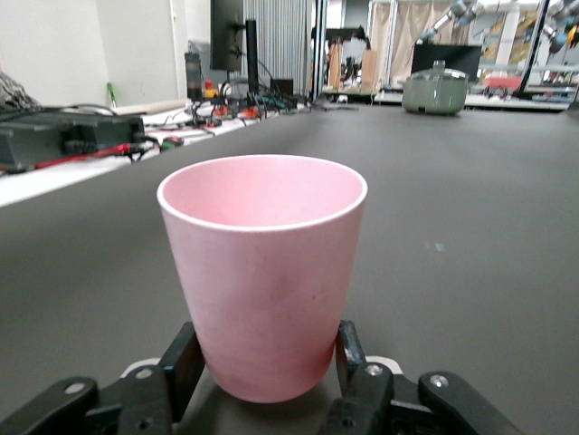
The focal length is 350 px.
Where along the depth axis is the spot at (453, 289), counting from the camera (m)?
0.236m
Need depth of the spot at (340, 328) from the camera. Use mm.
147mm
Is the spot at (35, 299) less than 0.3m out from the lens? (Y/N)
Y
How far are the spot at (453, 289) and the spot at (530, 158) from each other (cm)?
55.0cm
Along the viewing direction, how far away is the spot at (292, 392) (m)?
0.127m
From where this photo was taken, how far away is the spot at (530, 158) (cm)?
64.3cm
